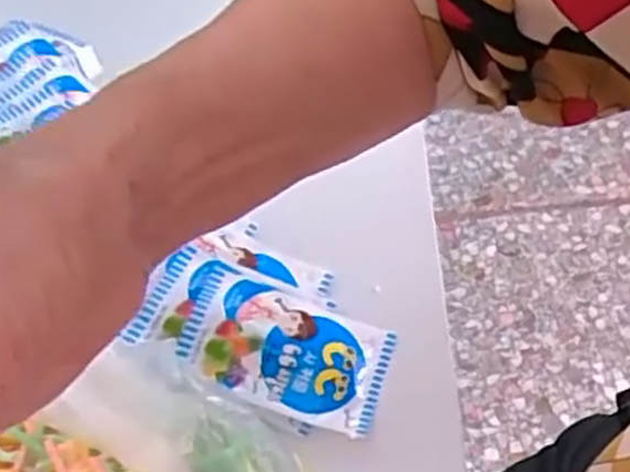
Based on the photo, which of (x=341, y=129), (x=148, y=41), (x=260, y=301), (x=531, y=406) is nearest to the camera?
(x=341, y=129)

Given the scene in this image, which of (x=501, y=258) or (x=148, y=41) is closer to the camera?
(x=148, y=41)

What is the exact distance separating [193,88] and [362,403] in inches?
9.29

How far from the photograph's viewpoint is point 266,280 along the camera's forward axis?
47.2 centimetres

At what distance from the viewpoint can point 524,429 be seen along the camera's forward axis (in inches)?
44.51

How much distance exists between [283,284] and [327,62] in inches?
7.73

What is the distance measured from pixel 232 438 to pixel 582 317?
943 mm

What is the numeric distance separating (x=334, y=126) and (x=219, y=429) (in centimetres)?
16.7

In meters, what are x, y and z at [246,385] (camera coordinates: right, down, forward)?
(-0.033, 0.075, 0.434)

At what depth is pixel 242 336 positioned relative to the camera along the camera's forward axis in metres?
0.44

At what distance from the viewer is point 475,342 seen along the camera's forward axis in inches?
48.52

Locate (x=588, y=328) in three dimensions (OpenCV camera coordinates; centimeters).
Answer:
(40.4, 13.6, 122.8)

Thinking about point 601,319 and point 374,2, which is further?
point 601,319

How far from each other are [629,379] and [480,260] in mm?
302

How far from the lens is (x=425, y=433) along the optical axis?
43.7 centimetres

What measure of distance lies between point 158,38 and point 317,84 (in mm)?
668

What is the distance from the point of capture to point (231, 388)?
43.0cm

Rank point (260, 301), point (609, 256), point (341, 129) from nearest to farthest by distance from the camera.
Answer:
point (341, 129) < point (260, 301) < point (609, 256)

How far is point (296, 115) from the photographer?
28.6 cm

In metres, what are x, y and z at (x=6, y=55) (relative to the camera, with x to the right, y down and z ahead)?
(-0.189, -0.111, 0.574)

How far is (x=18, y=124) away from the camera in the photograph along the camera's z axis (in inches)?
21.41

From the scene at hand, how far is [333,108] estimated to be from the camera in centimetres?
30.8

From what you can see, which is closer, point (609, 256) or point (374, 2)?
point (374, 2)
